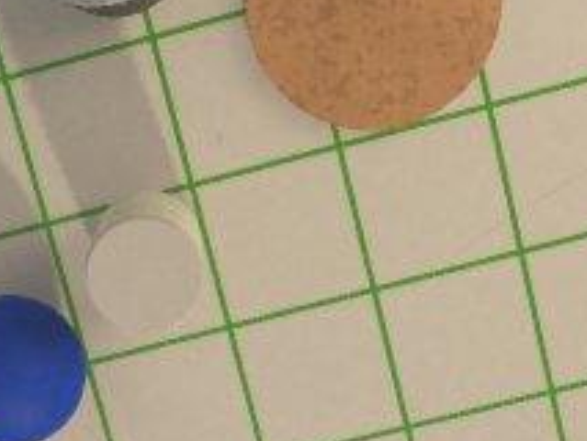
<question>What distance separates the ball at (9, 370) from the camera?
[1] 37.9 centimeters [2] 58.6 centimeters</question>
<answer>[1]</answer>
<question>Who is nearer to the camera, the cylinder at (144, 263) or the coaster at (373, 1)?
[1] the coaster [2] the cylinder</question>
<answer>[2]</answer>
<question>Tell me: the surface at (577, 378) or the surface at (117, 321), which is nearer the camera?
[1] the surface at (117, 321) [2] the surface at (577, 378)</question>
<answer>[1]</answer>
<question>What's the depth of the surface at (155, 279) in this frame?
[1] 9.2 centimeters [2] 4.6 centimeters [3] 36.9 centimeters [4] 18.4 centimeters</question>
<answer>[3]</answer>
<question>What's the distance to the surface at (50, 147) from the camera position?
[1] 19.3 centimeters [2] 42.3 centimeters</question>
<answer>[2]</answer>
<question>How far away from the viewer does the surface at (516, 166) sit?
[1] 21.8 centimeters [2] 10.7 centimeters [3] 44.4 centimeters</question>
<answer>[3]</answer>
